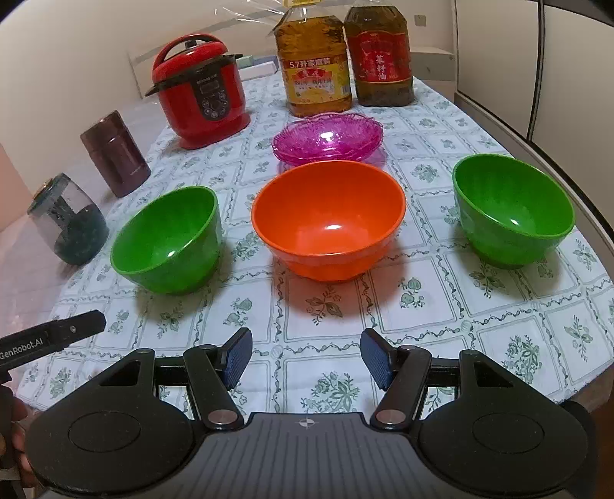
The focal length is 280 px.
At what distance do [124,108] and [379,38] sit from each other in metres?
1.785

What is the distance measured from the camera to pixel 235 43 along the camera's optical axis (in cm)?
142.2

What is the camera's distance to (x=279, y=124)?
0.624m

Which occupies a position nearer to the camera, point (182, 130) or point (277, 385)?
point (277, 385)

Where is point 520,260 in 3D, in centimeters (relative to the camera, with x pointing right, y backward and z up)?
(21.3, -22.6, 0.4)

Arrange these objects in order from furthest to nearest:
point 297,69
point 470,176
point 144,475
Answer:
point 297,69 → point 470,176 → point 144,475

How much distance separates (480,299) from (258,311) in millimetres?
226

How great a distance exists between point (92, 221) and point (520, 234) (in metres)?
0.617

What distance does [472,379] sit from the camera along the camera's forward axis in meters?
0.066

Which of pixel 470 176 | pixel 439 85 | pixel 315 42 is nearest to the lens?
pixel 470 176

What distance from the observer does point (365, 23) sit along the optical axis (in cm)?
46.8

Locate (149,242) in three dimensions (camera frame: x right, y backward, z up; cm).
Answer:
(-21.4, -34.9, 3.1)

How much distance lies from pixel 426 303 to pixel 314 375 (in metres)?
0.126

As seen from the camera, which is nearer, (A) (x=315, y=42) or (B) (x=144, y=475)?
(B) (x=144, y=475)

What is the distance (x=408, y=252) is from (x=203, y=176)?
41.2 centimetres

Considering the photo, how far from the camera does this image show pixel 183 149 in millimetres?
648

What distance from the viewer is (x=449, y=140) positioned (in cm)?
46.4

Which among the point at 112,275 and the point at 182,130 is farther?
the point at 182,130

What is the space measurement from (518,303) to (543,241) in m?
0.073

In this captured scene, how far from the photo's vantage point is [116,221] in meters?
0.488

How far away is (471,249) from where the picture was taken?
29.0 centimetres

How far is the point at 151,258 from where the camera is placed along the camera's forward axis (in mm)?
347

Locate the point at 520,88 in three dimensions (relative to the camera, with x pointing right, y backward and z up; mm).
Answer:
(1154, -989, 952)
